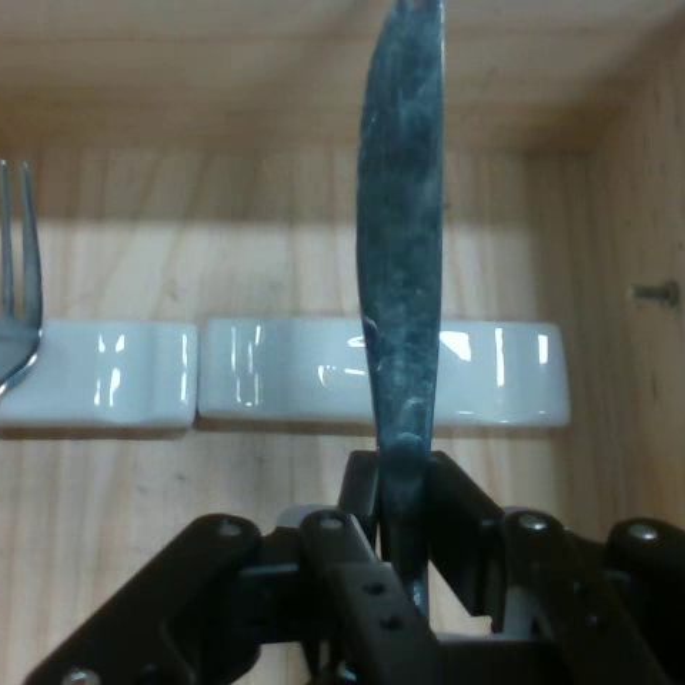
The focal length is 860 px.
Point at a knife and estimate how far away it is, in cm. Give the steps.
Location: (401, 157)
Opposite edges: (362, 306), (440, 306)
Size in the image = 440 - 362 = 78 px
Physical size ~ 1.6 cm
Distance from the camera = focal length * physical size / size in the image = 860 * 1.6 / 78 = 17.6 cm
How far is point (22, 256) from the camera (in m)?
0.279
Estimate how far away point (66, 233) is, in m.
0.290
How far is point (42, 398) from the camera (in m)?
0.261
